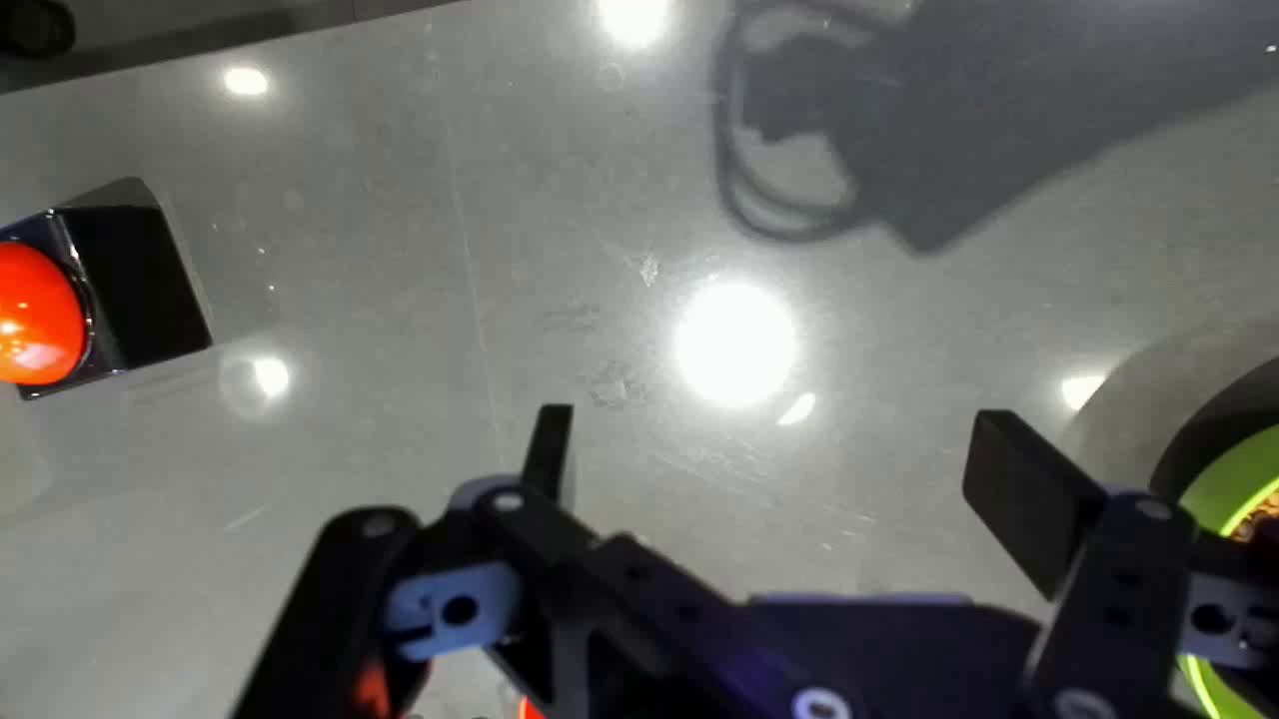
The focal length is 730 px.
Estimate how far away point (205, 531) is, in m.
0.590
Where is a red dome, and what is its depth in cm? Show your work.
Pixel: (34, 316)
Opposite edges: (44, 256), (44, 384)
Apparent size = 384 - 256 = 128 px
True size ≈ 8.4 cm
Distance = focal length × true size / apparent size = 730 × 8.4 / 128 = 47.9 cm
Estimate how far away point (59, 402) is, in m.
0.600
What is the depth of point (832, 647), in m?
0.087
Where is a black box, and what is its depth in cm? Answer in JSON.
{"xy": [139, 280], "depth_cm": 51.1}
